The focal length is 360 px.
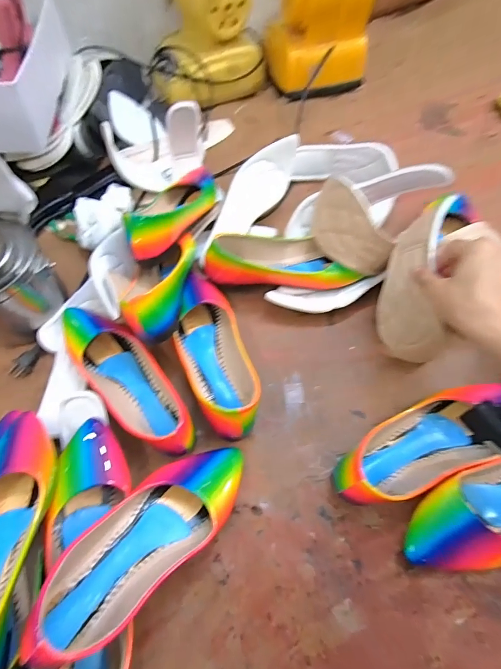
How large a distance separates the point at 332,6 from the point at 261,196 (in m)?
0.430

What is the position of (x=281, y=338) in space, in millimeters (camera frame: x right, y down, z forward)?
(37, 9, 491)

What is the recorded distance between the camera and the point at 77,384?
448 mm

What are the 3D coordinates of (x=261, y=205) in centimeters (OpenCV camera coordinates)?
(1.1, -20.1, 58.3)

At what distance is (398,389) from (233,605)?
30.7cm

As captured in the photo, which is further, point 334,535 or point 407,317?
point 407,317

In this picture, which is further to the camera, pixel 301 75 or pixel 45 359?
pixel 301 75

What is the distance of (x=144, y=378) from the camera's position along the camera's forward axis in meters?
0.454

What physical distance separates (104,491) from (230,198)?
45.2cm

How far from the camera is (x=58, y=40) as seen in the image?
631 mm

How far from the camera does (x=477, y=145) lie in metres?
0.762

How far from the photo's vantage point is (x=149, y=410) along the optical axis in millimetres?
433

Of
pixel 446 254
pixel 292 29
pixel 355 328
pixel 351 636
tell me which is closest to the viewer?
pixel 351 636

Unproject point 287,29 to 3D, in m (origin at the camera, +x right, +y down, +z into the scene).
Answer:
(0.065, -0.591, 0.750)

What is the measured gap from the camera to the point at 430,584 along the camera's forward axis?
35.6 cm

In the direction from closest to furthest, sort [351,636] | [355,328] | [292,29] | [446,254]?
[351,636]
[446,254]
[355,328]
[292,29]

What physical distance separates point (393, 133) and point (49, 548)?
0.840 meters

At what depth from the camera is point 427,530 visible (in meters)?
0.361

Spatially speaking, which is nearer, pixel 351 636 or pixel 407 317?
pixel 351 636

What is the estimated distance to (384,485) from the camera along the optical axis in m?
0.396

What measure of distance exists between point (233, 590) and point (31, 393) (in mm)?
343

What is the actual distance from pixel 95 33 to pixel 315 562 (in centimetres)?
103.6

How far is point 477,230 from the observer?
44.4cm
